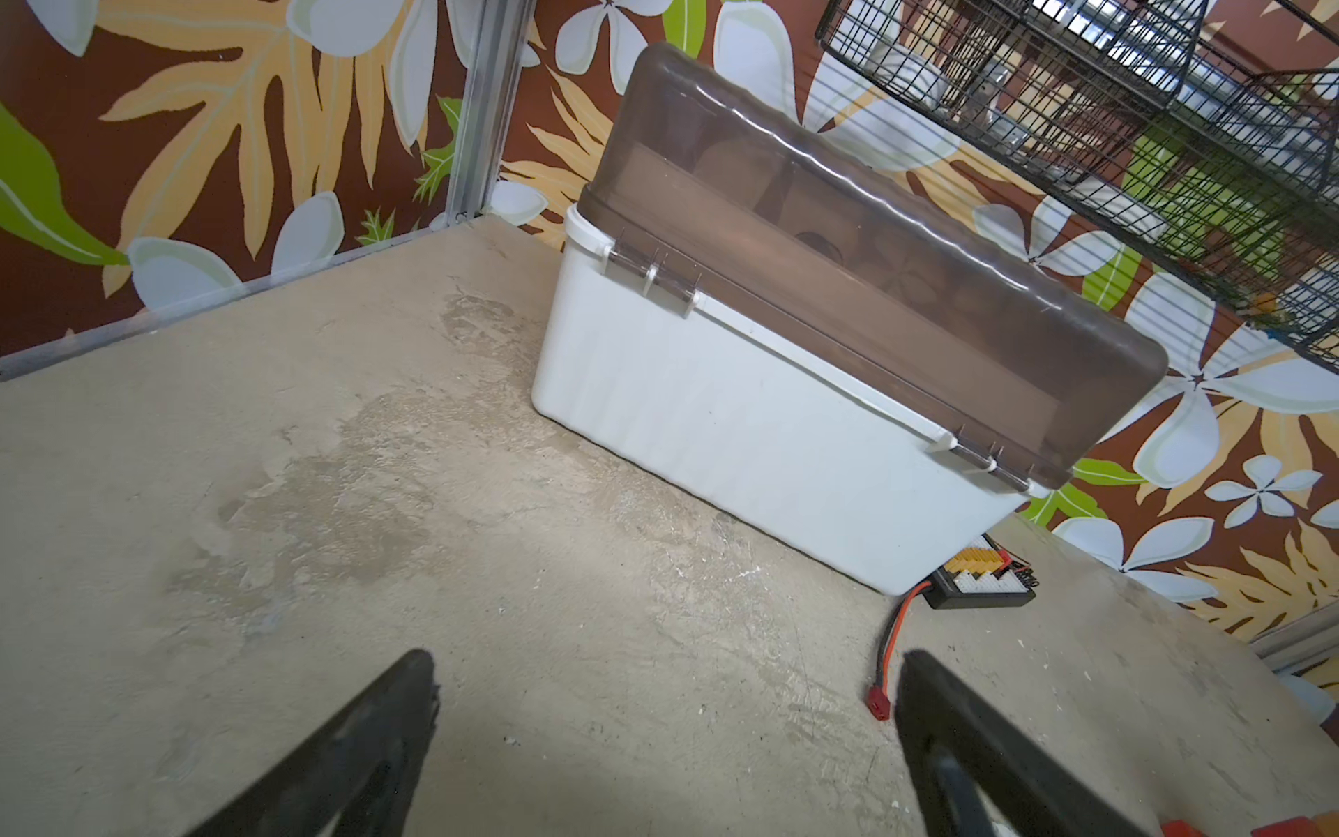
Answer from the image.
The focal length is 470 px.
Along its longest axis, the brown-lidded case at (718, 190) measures 30.5 cm.
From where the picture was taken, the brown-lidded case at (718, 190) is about 24.0 cm away.
